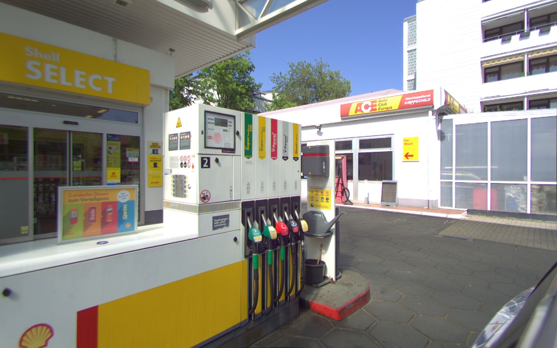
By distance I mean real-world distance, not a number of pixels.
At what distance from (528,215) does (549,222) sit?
2.28 feet

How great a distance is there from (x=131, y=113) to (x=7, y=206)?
143 inches

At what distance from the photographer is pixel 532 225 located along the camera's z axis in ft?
26.5

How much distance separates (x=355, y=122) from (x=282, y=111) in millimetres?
6297

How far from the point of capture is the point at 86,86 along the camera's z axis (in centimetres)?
593

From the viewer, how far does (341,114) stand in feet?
42.6

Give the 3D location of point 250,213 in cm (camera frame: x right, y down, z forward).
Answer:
(-87, 147, 1025)

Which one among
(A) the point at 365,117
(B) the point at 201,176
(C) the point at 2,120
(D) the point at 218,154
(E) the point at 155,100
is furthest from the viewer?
(A) the point at 365,117

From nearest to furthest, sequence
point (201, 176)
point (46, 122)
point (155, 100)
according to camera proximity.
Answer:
point (201, 176)
point (46, 122)
point (155, 100)

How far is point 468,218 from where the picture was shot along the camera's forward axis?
913 centimetres

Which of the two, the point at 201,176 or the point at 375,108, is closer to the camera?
the point at 201,176

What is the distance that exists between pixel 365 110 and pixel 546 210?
264 inches

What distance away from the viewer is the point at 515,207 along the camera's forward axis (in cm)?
957

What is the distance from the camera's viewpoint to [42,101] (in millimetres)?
6510

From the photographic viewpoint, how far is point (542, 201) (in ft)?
30.0

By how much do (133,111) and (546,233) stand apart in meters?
10.5

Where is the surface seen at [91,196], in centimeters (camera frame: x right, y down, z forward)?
(-115, 16, 180)

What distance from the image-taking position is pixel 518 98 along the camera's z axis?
19.3 meters

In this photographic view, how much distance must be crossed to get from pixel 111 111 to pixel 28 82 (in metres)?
2.51

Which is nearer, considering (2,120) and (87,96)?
(2,120)

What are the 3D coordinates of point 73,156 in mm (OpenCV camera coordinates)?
(-4208, -280, 6029)

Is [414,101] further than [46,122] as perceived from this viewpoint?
Yes

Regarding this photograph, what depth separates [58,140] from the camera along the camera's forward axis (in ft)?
30.0
